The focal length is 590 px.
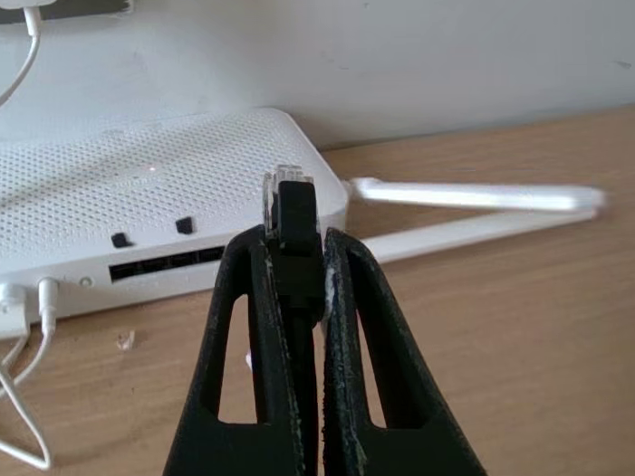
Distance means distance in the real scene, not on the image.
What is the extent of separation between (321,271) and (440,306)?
17.7 cm

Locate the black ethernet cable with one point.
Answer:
[292,212]

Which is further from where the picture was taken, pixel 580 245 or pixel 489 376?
pixel 580 245

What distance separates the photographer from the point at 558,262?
0.31 meters

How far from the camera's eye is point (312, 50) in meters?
0.36

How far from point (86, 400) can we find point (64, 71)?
0.592ft

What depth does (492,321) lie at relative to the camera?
10.87 inches

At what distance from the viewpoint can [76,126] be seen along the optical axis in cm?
32.7

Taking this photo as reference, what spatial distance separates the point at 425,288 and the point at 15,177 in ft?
0.70

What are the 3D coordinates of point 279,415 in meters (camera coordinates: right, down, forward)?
(-0.005, 0.025, 0.082)

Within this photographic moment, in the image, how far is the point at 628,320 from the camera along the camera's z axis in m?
0.28

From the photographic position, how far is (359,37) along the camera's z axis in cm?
36.4

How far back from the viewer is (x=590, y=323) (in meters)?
0.28

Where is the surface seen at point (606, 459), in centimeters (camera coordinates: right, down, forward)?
(10.3, 8.0, 21.9)

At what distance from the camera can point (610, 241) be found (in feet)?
1.08

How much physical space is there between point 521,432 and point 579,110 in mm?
316

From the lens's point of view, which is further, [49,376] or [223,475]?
[49,376]

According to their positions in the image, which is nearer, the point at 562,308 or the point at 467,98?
the point at 562,308
